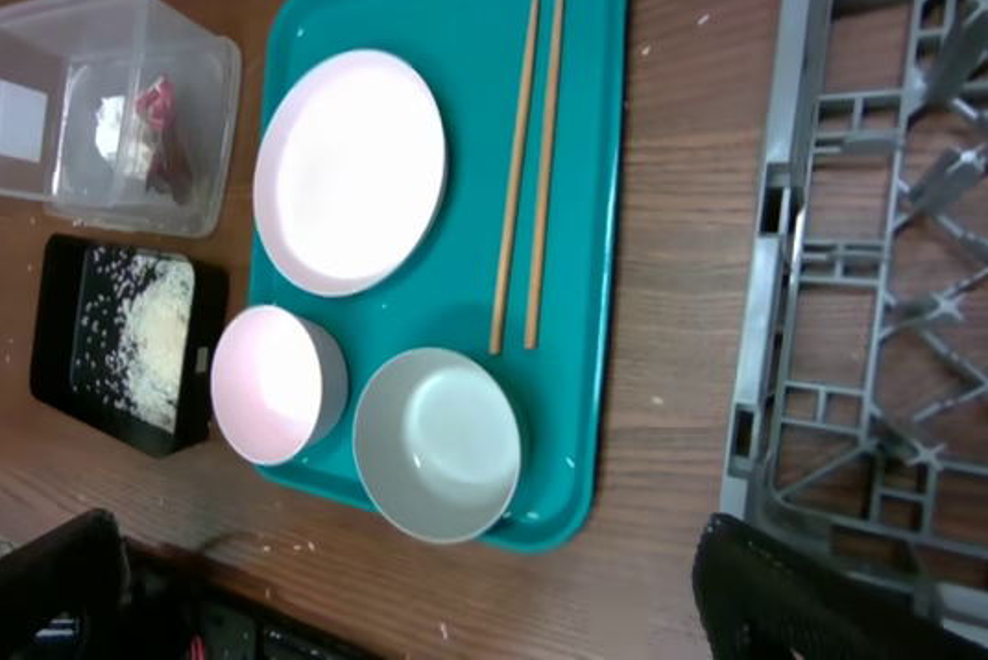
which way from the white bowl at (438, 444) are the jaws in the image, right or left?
Left.
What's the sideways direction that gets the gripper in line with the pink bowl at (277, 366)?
Left.
